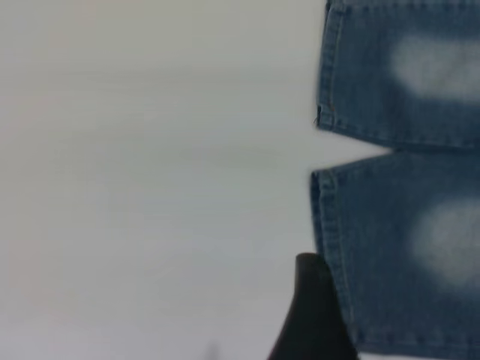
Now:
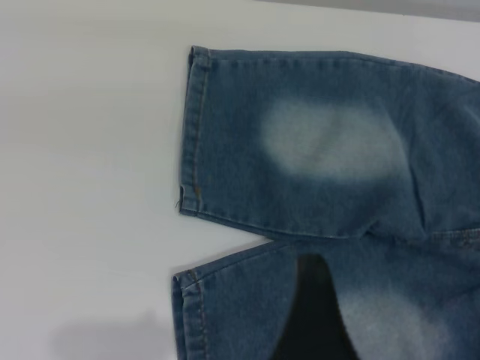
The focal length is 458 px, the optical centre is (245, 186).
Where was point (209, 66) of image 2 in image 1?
[344, 11]
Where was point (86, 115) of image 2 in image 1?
[243, 51]
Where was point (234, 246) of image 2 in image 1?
[364, 154]
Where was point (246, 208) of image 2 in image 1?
[375, 124]
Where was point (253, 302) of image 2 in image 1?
[382, 198]
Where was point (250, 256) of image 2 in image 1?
[378, 162]
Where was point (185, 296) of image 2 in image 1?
[322, 188]
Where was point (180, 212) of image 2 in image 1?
[317, 126]
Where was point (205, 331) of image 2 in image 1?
[338, 218]
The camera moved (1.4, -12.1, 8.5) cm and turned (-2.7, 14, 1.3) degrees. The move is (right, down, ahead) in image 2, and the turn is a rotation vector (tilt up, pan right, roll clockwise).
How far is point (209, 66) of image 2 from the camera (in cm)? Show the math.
In image 1: (344, 11)
Lens distortion: small
With the camera's turn undone = (344, 11) rotated by (2.7, -14, -1.3) degrees = (227, -11)
Disparity in y = -11 - 66 = -77 px
Pixels from centre = -11 - 186 = -197 px
Depth = (focal length * move down - pixels from centre * move ahead) / disparity = (458 * (-12.1) - (-197) * 8.5) / (-77) = (-5541.8 - (-1674.5)) / (-77) = -3867.3 / (-77) = 50.2 cm
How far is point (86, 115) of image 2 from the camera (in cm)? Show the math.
In image 1: (243, 51)
Lens distortion: small
With the camera's turn undone = (243, 51) rotated by (2.7, -14, -1.3) degrees = (124, 24)
Disparity in y = 24 - 115 = -91 px
Pixels from centre = 24 - 186 = -162 px
Depth = (focal length * move down - pixels from centre * move ahead) / disparity = (458 * (-12.1) - (-162) * 8.5) / (-91) = (-5541.8 - (-1377)) / (-91) = -4164.8 / (-91) = 45.8 cm
